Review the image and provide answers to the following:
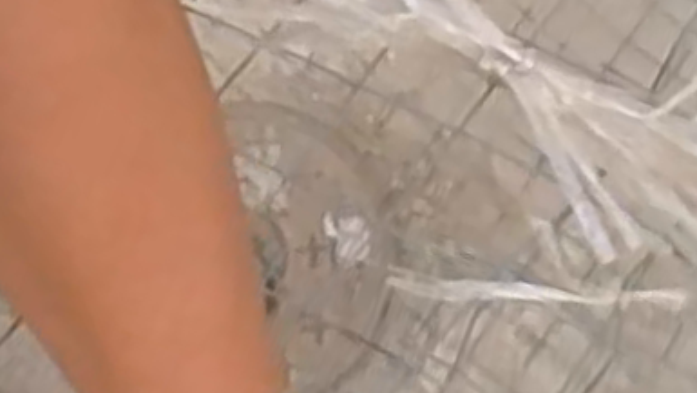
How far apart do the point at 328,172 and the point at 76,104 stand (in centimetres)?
90.8

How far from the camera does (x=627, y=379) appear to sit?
1135mm

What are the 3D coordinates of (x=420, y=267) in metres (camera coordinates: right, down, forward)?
(0.069, 0.067, 1.170)

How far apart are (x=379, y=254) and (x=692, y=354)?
0.31 m

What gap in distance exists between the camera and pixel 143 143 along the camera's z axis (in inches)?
12.19

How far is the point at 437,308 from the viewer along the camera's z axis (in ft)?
3.83

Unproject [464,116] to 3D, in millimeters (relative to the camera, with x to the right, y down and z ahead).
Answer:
(112, -77, 1181)

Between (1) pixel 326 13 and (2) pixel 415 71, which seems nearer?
(1) pixel 326 13

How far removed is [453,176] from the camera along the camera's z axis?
118.1cm

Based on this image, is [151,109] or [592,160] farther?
[592,160]

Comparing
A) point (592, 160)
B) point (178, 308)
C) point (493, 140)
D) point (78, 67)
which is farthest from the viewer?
point (493, 140)

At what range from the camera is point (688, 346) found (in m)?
1.15

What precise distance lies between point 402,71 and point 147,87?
35.15 inches

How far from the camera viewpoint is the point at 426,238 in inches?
46.61

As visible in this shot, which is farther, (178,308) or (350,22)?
(350,22)

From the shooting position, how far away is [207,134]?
0.34 meters

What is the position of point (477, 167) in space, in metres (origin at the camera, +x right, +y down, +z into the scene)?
(0.124, -0.028, 1.177)

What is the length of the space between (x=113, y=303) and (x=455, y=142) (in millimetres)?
879

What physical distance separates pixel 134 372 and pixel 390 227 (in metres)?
0.86

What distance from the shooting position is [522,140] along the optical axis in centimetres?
117.5

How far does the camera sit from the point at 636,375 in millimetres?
1131

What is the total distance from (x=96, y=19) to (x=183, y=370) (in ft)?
0.32

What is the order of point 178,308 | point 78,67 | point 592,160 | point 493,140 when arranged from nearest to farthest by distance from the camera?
point 78,67 < point 178,308 < point 592,160 < point 493,140
